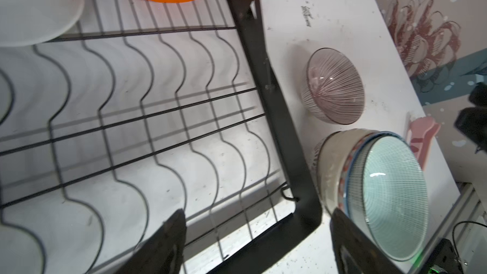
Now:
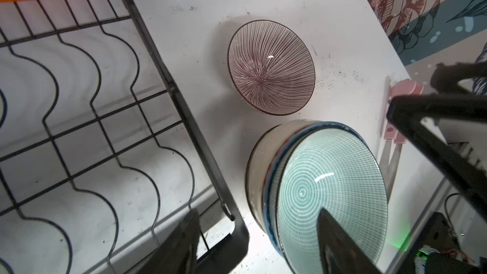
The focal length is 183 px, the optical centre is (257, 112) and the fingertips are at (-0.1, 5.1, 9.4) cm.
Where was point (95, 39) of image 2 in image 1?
[211, 40]
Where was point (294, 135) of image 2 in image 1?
[367, 137]
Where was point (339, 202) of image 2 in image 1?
[385, 200]
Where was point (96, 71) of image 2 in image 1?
[211, 64]
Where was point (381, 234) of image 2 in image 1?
[423, 228]
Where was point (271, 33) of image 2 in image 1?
[333, 59]
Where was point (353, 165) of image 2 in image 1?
[400, 171]
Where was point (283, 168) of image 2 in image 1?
[365, 159]
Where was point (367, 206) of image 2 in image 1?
[410, 205]
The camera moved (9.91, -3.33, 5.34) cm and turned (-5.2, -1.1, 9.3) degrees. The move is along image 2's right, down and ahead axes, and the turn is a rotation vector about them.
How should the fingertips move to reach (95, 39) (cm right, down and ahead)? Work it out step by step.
In image 1: (211, 40)
Lens distortion: small
Without the rotation = (211, 40) rotated by (5.2, 1.1, -9.3) degrees = (200, 29)
Disparity in x = 200 - 95 = 105 px
Pixels from centre = 200 - 257 = -57 px
Depth = (focal length * move right - pixels from centre * move ahead) / disparity = (183 * 9.91 - (-57) * 5.34) / 105 = (1813.53 - (-304.38)) / 105 = 2117.91 / 105 = 20.2 cm
Right of the camera: about -18.0 cm
Down from the camera: about -7.5 cm
From the fingertips = (right, down, depth) - fingertips = (-18.0, -7.5, 20.2) - (-0.1, 5.1, 9.4) = (-17.9, -12.6, 10.8) cm
Between the fingers? no
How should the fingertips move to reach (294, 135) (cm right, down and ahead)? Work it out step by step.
In image 1: (367, 137)
Lens distortion: small
Without the rotation = (367, 137) rotated by (5.2, 1.1, -9.3) degrees = (373, 102)
Disparity in x = 373 - 294 = 79 px
Pixels from centre = 373 - 257 = 116 px
Depth = (focal length * move right - pixels from centre * move ahead) / disparity = (183 * 9.91 - 116 * 5.34) / 79 = (1813.53 - 619.44) / 79 = 1194.09 / 79 = 15.1 cm
Right of the camera = (x - centre x) * depth / focal length = (294 - 257) * 15.1 / 183 = 3.1 cm
Down from the camera = (y - centre y) * depth / focal length = (135 - 112) * 15.1 / 183 = 1.9 cm
From the fingertips = (right, down, depth) - fingertips = (3.1, 1.9, 15.1) - (-0.1, 5.1, 9.4) = (3.2, -3.2, 5.7) cm
Between the fingers? no
